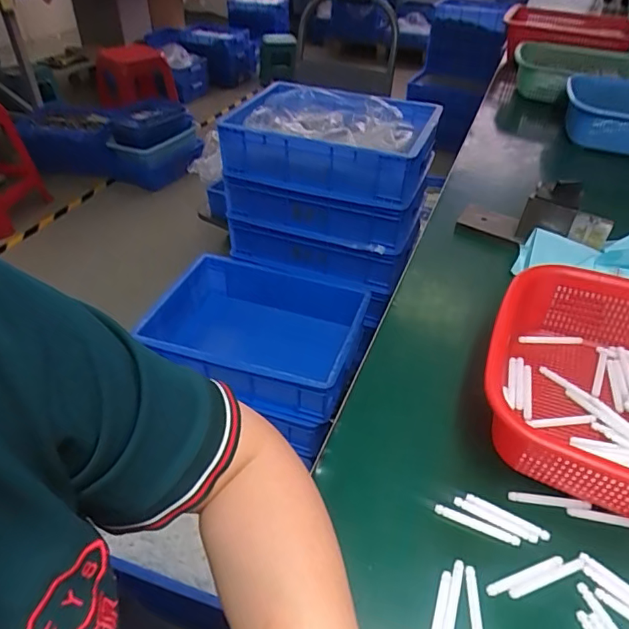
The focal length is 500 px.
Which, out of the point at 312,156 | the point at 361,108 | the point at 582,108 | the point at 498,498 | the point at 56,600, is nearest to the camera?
the point at 56,600

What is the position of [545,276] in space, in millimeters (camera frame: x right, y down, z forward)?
(210, -35, 456)

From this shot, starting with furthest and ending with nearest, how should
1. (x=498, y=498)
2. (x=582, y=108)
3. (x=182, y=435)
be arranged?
(x=582, y=108) > (x=498, y=498) > (x=182, y=435)

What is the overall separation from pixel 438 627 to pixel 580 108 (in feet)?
2.596

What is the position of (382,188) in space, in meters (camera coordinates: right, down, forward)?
(0.134, -0.248, 0.987)

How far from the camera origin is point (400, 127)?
3.498 feet

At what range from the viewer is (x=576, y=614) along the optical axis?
1.031ft

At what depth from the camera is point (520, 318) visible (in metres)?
0.468

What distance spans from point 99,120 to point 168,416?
2.295m

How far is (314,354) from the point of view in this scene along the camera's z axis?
117.4cm

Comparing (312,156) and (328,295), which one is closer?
(312,156)

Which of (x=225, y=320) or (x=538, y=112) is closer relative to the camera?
(x=538, y=112)

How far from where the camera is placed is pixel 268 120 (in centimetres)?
108.0

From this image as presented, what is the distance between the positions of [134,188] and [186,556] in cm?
184.4

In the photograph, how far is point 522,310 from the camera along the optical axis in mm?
465

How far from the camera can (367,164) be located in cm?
95.0

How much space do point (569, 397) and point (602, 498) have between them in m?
0.097

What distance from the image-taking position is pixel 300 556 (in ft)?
0.920

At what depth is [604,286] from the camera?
45.1cm

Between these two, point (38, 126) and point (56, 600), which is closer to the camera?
point (56, 600)

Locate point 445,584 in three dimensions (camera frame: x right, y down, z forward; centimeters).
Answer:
(8.4, 17.4, 32.4)

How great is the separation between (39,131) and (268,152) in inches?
70.65

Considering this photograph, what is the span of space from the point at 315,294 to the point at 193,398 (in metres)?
0.832
